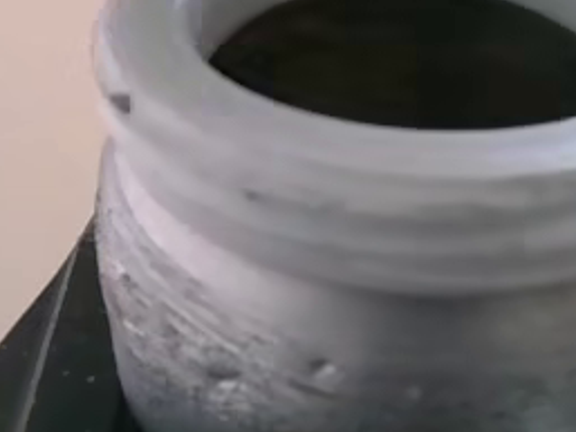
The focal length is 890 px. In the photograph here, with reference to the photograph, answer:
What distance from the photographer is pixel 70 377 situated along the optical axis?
0.07 m

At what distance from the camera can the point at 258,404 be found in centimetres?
5.7

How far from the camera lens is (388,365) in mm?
54

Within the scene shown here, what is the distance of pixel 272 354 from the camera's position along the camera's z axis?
0.06 meters

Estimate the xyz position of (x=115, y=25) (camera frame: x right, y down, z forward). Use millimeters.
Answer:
(-11, -12, 56)

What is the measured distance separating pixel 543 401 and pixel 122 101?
0.104 feet

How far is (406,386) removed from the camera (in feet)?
0.18

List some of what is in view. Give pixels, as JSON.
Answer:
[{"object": "jar", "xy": [420, 289]}]

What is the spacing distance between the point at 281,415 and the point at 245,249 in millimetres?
11

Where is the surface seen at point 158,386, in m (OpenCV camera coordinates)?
(-0.009, 0.011, 0.061)

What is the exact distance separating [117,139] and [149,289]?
0.034 ft

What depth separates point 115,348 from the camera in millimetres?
64

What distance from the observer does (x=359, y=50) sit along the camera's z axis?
2.77 inches

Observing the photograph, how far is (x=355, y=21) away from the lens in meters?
0.07
